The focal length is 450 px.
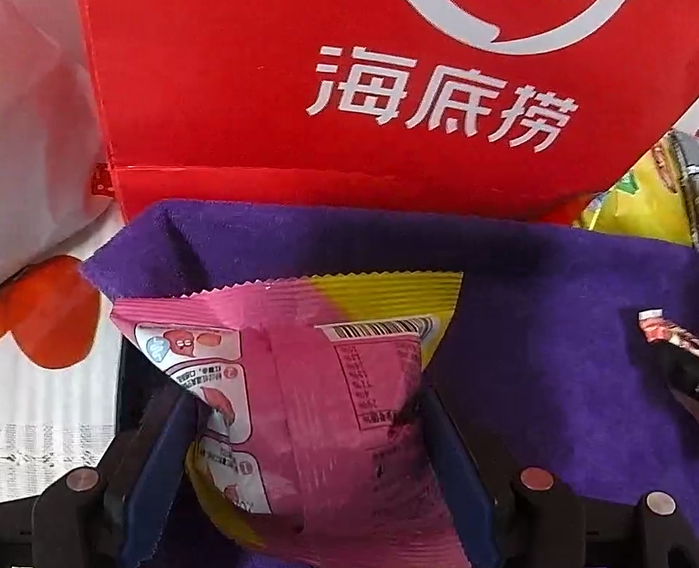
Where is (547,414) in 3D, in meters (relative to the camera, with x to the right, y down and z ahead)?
(0.091, 0.059, 0.187)

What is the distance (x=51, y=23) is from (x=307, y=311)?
0.507ft

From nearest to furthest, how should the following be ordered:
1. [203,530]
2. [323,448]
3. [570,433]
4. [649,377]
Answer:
[323,448] < [203,530] < [570,433] < [649,377]

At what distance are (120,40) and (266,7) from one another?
0.04m

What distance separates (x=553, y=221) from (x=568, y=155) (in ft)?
0.16

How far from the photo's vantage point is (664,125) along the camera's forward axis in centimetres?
15.2

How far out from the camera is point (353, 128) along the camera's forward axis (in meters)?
0.14

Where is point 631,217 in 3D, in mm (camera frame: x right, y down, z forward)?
(169, -38, 230)

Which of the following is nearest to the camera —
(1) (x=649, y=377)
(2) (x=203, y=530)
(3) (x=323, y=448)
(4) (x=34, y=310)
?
(3) (x=323, y=448)

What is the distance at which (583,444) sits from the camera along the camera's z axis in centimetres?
18.4

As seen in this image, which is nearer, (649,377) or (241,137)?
(241,137)

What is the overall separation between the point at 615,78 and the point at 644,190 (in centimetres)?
14.3

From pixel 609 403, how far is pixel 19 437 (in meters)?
0.26

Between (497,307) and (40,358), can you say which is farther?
(497,307)

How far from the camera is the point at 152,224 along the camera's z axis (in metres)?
0.14

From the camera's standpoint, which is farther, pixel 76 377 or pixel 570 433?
pixel 570 433

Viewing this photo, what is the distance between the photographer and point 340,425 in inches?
3.82

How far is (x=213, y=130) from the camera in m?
0.13

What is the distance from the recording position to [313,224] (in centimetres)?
16.7

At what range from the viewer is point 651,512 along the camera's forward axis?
0.199 feet

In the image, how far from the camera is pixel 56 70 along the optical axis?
134mm

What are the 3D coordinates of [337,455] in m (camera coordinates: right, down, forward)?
(-0.002, 0.038, 0.096)

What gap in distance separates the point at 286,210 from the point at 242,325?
64 millimetres
